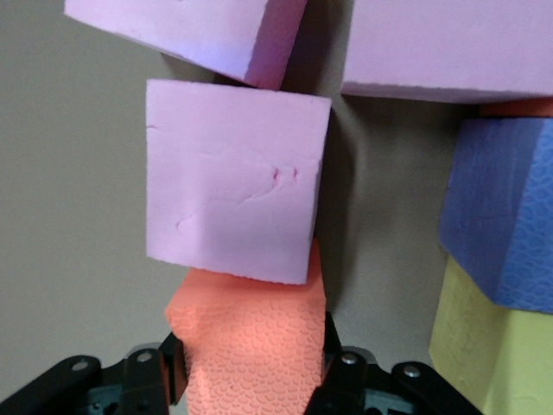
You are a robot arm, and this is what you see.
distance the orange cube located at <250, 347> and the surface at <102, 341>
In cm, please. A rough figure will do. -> 14 centimeters.
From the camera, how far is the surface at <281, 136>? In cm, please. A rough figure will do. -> 10 centimeters.
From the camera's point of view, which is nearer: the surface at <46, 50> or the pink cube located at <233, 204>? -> The pink cube located at <233, 204>.
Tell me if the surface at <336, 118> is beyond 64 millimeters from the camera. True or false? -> True.
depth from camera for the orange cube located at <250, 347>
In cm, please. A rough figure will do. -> 12 centimeters.
